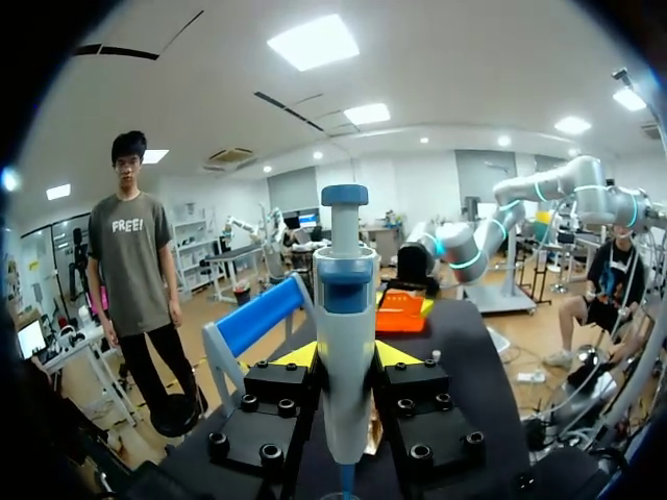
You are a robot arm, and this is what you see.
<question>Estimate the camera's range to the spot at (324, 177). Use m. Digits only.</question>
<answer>5.69</answer>
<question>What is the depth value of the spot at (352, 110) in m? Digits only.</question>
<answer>2.58</answer>
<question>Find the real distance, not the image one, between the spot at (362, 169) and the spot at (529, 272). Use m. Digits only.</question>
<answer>4.44</answer>
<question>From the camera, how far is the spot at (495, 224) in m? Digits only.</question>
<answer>0.62</answer>
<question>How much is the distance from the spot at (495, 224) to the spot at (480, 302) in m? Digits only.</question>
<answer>1.87</answer>
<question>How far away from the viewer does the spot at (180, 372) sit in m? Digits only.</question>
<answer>0.84</answer>
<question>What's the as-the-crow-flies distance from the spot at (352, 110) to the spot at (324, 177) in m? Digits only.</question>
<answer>3.18</answer>
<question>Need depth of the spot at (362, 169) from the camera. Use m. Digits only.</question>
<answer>5.22</answer>
